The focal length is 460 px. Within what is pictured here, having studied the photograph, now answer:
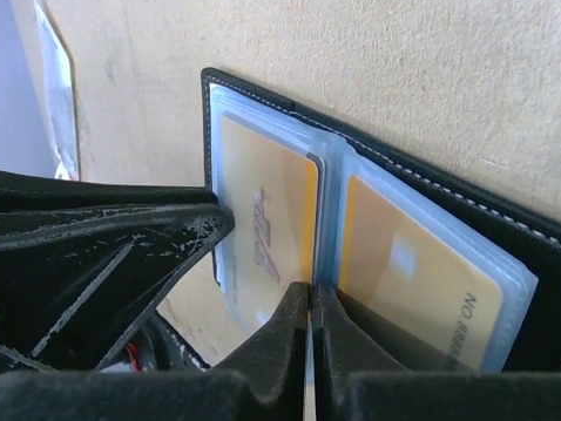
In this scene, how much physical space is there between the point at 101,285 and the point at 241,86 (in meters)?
0.086

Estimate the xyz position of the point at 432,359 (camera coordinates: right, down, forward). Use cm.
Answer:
(3.8, 3.7, 11.0)

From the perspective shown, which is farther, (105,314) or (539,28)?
(105,314)

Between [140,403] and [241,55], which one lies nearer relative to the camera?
[140,403]

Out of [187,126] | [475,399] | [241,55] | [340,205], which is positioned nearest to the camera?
[475,399]

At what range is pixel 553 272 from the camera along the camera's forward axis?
0.085 meters

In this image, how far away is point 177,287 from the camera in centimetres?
30.9

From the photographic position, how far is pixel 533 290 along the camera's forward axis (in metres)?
0.087

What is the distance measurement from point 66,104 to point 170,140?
22.8 cm

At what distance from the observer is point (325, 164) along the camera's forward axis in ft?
0.420

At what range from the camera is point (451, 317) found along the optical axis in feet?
0.332

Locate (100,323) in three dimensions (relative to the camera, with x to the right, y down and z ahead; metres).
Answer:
(-0.065, 0.041, 0.169)

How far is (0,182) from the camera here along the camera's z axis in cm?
15.8

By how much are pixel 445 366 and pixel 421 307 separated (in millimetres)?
15

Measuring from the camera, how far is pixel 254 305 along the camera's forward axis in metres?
0.187

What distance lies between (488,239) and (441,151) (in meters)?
0.023

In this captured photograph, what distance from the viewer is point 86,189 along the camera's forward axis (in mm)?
167

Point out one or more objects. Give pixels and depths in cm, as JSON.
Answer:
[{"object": "VIP card", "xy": [271, 231], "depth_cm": 15.9}]
